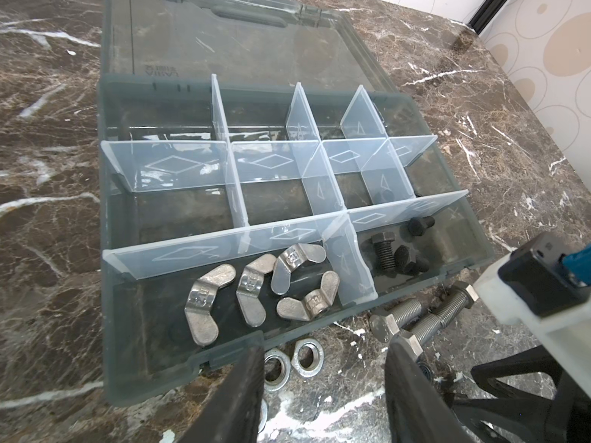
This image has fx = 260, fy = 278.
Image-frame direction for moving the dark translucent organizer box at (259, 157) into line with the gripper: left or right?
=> right
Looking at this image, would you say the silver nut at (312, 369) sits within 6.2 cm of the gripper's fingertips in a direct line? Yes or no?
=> No.
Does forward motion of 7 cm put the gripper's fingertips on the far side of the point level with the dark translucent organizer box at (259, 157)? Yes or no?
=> No.
